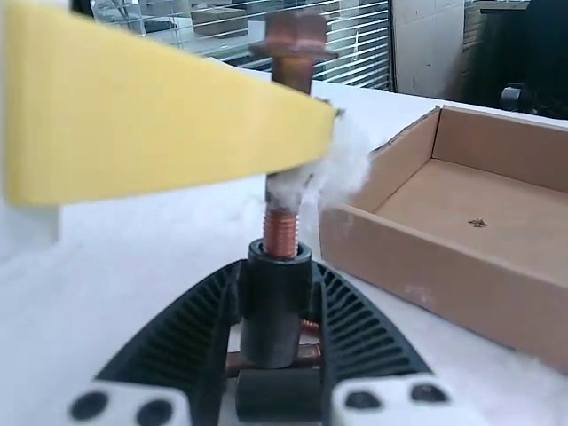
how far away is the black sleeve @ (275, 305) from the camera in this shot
12.2cm.
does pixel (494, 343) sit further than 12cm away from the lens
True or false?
True.
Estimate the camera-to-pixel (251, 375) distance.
15.7cm.
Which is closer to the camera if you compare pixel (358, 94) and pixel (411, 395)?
Pixel (411, 395).
